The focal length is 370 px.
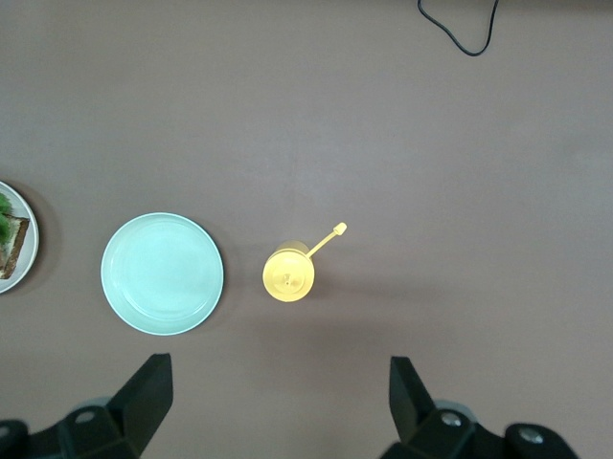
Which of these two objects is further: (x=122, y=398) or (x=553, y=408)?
(x=553, y=408)

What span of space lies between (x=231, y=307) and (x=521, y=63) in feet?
2.01

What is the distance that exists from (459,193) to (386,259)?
0.16 metres

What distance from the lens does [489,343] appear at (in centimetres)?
61.0

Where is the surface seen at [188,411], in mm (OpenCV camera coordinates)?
(-206, 309, 628)

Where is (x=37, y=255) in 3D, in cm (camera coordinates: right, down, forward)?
(-45.7, 4.2, 61.9)

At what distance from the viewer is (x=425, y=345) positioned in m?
0.61

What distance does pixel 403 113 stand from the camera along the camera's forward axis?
1.945ft

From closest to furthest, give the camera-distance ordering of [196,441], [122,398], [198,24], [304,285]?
1. [122,398]
2. [304,285]
3. [198,24]
4. [196,441]

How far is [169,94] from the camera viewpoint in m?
0.60

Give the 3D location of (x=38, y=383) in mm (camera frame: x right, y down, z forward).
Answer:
(-465, 263, 632)

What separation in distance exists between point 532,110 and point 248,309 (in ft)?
1.84

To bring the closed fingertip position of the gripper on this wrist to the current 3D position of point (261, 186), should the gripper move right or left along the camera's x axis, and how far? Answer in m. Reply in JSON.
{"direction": "left", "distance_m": 0.065}

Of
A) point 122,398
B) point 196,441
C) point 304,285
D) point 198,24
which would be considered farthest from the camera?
point 196,441

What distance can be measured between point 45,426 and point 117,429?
0.72m

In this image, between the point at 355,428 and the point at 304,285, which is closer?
the point at 304,285

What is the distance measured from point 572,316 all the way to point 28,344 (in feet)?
3.01

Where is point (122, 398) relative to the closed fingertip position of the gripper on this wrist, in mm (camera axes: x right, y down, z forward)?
(-48, -7, -47)

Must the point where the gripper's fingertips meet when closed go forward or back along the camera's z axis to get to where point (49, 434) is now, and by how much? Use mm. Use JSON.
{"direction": "back", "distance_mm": 59}

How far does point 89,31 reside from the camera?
596 millimetres

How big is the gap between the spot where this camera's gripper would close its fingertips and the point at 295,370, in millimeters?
488

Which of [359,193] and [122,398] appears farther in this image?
[359,193]

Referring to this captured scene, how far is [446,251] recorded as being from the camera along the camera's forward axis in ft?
1.98

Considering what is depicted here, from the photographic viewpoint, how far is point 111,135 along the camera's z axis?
60.5 centimetres

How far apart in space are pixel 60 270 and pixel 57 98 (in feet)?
0.93

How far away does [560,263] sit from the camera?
1.970ft

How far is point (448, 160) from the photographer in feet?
1.95
